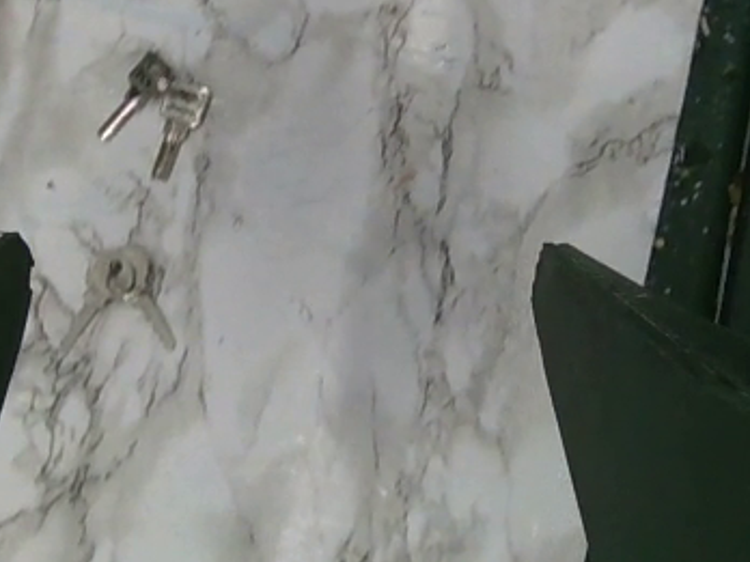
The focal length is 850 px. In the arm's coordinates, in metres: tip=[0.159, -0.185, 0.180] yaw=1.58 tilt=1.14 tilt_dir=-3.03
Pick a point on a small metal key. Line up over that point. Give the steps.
Small metal key: at (149, 76)
Going straight down, the gripper lands at: (396, 325)
Offset right in the image ≈ -0.098 m
Offset up in the image ≈ 0.101 m
Image right, in the arm's axes = (cos(yaw), sin(yaw)) = (cos(1.58), sin(1.58)) = (-0.009, 1.000)
Image up, in the arm's axes = (-sin(yaw), cos(yaw)) = (-1.000, -0.009)
Move = offset right · image right + offset up · image up = -0.098 · (-0.009, 1.000) + 0.101 · (-1.000, -0.009) = (-0.100, -0.099) m
Target = tip + move = (0.159, -0.185) + (-0.100, -0.099) = (0.059, -0.284) m
Distance to move = √((-0.100)² + (-0.099)²) = 0.141 m
Lined up before the move (within 0.02 m)? 0.141 ≥ 0.02, so no
